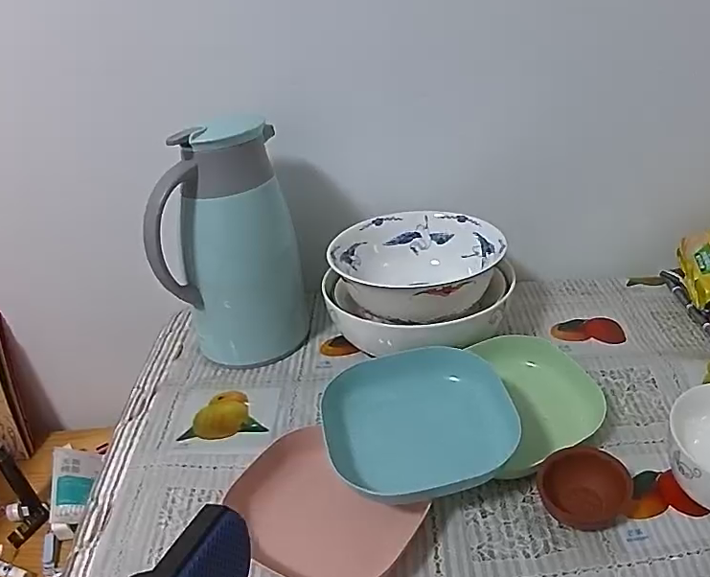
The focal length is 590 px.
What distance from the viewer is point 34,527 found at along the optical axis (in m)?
0.639

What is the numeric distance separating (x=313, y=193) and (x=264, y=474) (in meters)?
0.343

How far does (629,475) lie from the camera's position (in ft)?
1.248

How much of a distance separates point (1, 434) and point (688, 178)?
102.1 centimetres

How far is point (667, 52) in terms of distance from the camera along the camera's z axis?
58.1cm

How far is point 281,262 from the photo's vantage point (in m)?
0.588

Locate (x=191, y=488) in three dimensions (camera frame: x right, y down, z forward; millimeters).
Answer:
(-143, 160, 461)

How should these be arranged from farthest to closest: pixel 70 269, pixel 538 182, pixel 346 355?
pixel 70 269, pixel 538 182, pixel 346 355

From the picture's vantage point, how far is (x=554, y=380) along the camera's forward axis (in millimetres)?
512

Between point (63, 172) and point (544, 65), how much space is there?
58.0 cm

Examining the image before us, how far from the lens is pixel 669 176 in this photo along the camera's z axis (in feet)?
2.136

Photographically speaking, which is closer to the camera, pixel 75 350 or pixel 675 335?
pixel 675 335

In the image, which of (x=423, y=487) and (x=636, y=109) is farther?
(x=636, y=109)

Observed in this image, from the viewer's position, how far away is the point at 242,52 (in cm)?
60.2

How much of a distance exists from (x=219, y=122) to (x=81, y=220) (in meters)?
0.268

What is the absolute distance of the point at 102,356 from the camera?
2.539 ft

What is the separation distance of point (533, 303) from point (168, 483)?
1.454ft

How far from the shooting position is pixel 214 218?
54.1cm

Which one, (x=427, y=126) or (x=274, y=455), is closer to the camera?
(x=274, y=455)

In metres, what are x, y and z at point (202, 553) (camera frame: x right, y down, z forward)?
(-0.028, 0.044, 0.093)

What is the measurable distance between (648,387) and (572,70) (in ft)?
1.184

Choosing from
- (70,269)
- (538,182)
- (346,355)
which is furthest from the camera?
(70,269)

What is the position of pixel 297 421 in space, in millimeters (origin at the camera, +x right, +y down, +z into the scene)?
(-54, 117, 522)
